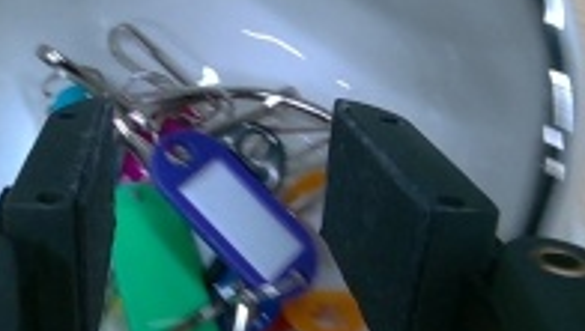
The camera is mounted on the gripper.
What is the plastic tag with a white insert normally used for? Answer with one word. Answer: Labeling
What's the depth of the green tag seen at (x=156, y=260) in this frame (cm)? Answer: Relative to the camera, the green tag seen at (x=156, y=260) sits at a depth of 14.7 cm.
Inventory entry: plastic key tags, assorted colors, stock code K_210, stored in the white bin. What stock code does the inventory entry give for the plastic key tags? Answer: The stock code for the plastic key tags is K_210.
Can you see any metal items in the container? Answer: Yes, there are shiny metal pieces among the items in the container.
Check the photo: how much farther is point (x=19, y=150) than point (x=568, y=266) (cm)? Answer: The extra depth of point (x=19, y=150) over point (x=568, y=266) is 8.3 cm.
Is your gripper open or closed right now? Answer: It is open.
What depth would a depth sensor at the camera report for the blue tag seen at (x=231, y=210) (cm)? Answer: The z-distance from the camera to the blue tag seen at (x=231, y=210) is 14.6 cm.
